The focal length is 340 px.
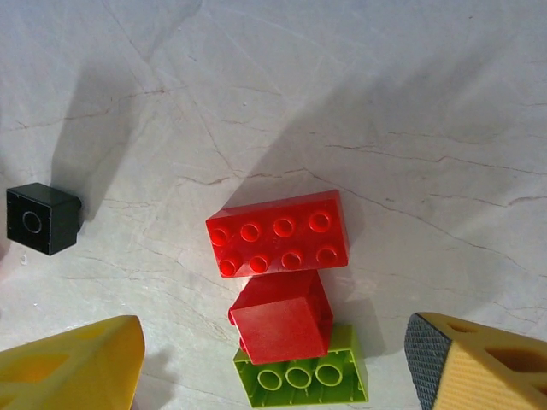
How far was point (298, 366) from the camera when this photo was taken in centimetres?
17.1

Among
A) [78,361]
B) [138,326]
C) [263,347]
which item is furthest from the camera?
[263,347]

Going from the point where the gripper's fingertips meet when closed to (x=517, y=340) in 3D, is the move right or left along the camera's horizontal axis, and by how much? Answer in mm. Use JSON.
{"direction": "right", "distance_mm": 52}

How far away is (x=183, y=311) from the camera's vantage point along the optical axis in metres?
0.206

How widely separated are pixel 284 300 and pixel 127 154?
117mm

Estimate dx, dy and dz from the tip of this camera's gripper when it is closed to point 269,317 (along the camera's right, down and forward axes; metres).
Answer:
(-0.001, 0.016, 0.061)

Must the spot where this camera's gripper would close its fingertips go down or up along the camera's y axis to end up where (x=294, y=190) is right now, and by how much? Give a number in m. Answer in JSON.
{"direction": "up", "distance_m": 0.043}

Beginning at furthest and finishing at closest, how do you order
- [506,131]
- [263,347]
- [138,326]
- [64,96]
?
[64,96], [263,347], [506,131], [138,326]

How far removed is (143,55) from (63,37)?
4.9 centimetres

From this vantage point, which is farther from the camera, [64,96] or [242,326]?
[64,96]

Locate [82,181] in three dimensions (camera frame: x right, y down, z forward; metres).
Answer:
(-0.112, -0.015, 0.199)

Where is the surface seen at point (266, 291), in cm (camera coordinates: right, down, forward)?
(-0.2, 4.2, 16.4)

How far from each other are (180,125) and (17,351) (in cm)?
12.6

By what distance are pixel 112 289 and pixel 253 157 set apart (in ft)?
0.430

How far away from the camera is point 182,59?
0.164 m

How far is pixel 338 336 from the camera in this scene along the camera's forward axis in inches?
6.66

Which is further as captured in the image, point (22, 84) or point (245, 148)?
point (22, 84)

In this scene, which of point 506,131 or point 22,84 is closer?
point 506,131

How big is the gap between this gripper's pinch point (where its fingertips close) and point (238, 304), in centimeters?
7.1

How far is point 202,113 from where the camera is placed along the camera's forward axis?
16.9 centimetres

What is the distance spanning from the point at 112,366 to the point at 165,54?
144 mm

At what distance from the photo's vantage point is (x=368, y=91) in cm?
14.7

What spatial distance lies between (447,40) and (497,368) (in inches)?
4.91

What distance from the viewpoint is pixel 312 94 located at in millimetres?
153

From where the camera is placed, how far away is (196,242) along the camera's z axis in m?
0.190

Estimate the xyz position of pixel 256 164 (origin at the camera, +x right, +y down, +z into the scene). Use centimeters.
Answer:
(-0.6, -2.1, 16.9)

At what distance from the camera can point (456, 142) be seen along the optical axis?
0.143m
